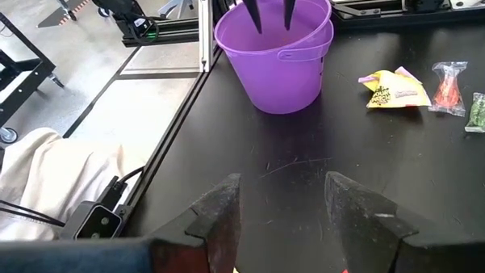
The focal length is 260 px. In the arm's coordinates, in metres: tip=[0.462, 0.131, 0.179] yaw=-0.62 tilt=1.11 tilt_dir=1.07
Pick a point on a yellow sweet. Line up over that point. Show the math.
Yellow sweet: at (396, 90)
Spot straight below the gripper: below the picture
Error right in the picture ~ 0.135 m
Error up in the picture ~ 0.208 m
Picture right, in the arm's axes = (cos(yaw), sin(yaw)) = (cos(-0.62), sin(-0.62)) = (0.814, -0.581)
Picture up, in the arm's axes = (-sin(yaw), cos(yaw)) = (0.581, 0.814)
Move = error right * picture right + error up * picture up = 0.135 * (0.814, -0.581) + 0.208 * (0.581, 0.814) = (0.231, 0.091) m
Goal = tip + move = (0.462, 0.131) + (0.231, 0.091) = (0.693, 0.222) m
Distance to move = sqrt(0.231**2 + 0.091**2) = 0.248 m
Lined up to begin with (within 0.02 m)? 0.248 >= 0.02, so no
